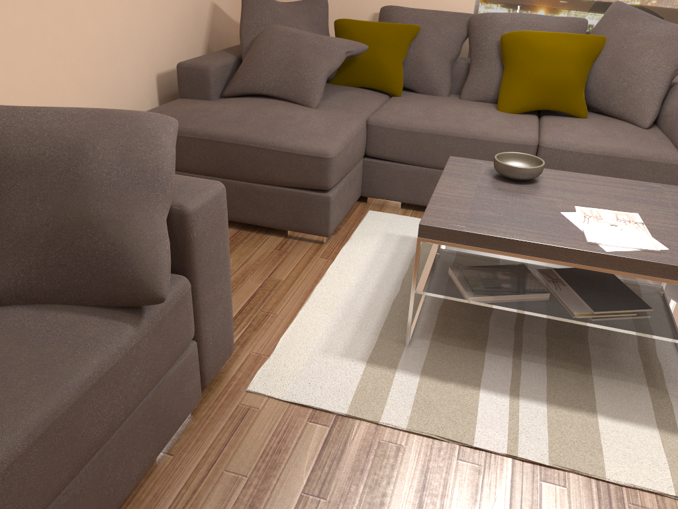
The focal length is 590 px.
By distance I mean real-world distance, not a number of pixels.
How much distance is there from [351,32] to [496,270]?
7.79 ft

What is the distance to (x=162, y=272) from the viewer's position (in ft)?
5.22

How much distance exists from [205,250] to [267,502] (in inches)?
30.7

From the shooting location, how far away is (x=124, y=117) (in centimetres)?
174

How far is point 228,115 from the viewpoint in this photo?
3297 millimetres

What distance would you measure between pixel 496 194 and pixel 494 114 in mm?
1317

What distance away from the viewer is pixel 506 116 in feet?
11.7

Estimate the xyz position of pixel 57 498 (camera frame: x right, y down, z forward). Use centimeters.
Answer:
(-65, 57, 136)

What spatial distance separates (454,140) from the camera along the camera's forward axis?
3.38 metres

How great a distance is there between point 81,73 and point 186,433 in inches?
87.9

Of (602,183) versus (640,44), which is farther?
(640,44)

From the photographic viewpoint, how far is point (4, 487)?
1.17 meters

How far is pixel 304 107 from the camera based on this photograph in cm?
352

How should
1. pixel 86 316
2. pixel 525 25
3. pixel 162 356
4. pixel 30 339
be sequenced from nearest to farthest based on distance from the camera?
1. pixel 30 339
2. pixel 86 316
3. pixel 162 356
4. pixel 525 25

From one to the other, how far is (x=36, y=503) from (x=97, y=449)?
0.21 meters

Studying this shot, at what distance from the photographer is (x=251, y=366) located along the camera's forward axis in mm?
2273

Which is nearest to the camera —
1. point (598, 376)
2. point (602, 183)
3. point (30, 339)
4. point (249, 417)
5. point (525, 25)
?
point (30, 339)

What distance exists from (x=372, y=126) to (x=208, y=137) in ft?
3.21

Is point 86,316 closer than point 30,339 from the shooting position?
No

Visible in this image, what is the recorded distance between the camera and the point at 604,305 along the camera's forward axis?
7.30 ft

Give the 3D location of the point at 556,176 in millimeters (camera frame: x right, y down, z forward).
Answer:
(994, -355, 2683)

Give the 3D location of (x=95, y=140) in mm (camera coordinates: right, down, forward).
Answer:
(-683, -320, 1643)

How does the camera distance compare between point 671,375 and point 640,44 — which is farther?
point 640,44
